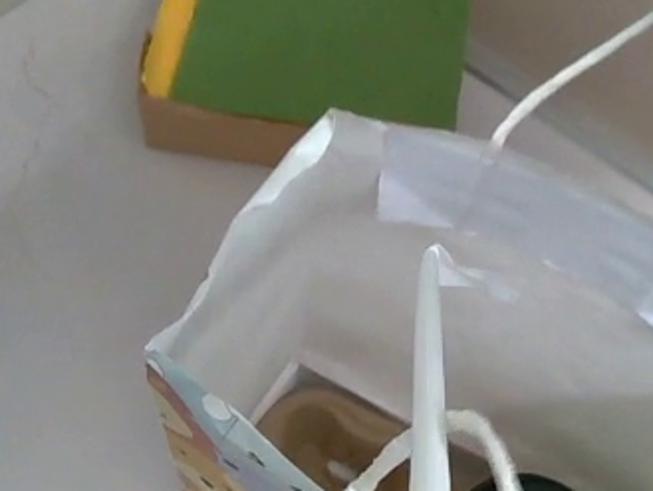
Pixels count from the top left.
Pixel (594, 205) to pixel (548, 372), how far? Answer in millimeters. 109 mm
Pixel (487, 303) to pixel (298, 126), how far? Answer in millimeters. 245 mm
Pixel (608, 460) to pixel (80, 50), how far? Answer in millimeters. 489 mm
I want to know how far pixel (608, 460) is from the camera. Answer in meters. 0.376 m
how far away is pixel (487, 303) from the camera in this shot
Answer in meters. 0.338 m
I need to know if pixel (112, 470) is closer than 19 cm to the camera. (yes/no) No
